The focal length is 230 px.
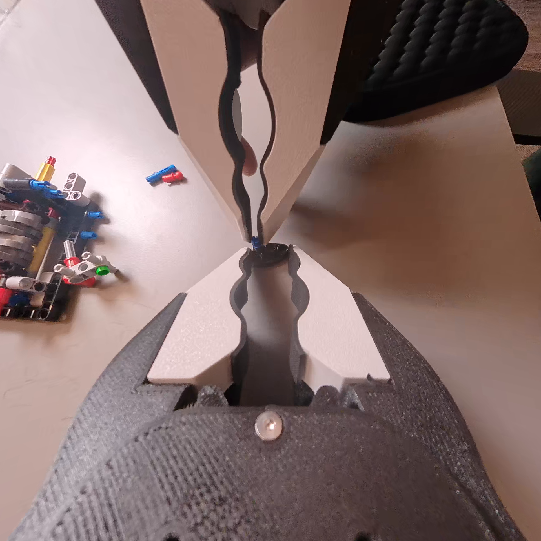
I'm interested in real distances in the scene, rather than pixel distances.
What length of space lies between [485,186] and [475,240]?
0.148 ft

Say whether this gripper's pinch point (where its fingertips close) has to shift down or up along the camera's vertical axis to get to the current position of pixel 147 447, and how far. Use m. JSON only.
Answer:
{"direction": "down", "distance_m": 0.051}

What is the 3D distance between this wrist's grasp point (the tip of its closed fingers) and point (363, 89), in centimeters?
14.3

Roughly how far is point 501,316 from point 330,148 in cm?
16.0

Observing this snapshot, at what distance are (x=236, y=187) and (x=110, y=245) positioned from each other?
115 millimetres

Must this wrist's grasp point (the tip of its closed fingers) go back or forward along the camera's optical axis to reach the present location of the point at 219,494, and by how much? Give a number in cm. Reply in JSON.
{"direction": "back", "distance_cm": 11.2}

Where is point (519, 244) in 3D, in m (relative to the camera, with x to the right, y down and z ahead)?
(0.164, -0.017, 0.150)

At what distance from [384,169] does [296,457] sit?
0.188m

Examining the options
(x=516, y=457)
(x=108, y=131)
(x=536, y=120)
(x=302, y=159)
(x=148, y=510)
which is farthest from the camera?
(x=536, y=120)

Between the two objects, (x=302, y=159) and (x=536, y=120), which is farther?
(x=536, y=120)

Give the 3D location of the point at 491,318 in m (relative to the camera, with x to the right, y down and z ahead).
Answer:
(0.134, 0.029, 0.138)

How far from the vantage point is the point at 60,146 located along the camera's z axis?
19.1cm

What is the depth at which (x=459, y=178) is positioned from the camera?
0.543 ft

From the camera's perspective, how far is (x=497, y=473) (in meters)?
0.116

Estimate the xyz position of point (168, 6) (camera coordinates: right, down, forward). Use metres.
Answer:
(-0.031, -0.081, 0.069)

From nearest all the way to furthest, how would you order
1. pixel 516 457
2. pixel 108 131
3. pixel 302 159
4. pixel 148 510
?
pixel 148 510
pixel 302 159
pixel 516 457
pixel 108 131

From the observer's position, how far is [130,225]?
0.547 ft

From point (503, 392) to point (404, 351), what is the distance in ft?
0.367

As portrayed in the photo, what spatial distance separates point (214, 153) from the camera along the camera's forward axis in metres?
0.097

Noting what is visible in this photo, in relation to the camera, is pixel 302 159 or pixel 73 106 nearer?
pixel 302 159

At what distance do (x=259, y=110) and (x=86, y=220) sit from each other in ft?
0.528

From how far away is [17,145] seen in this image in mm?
193

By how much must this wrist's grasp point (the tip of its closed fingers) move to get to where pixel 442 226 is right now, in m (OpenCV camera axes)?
(0.118, -0.016, 0.003)

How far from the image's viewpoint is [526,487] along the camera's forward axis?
0.114 meters

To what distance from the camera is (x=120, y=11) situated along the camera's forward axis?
2.80 inches

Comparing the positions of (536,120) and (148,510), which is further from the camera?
(536,120)

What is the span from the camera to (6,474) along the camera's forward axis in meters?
0.125
